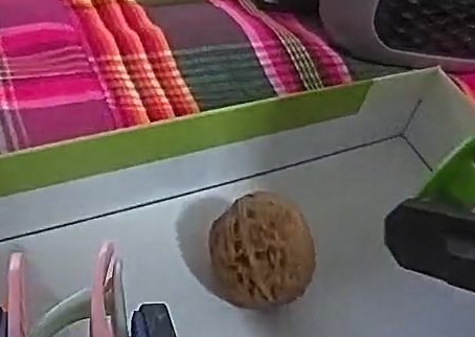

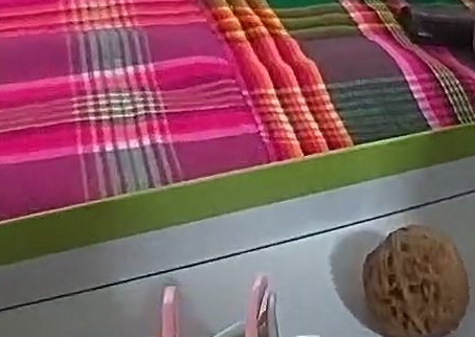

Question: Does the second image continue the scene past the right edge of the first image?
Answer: No

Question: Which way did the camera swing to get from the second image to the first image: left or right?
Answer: Right

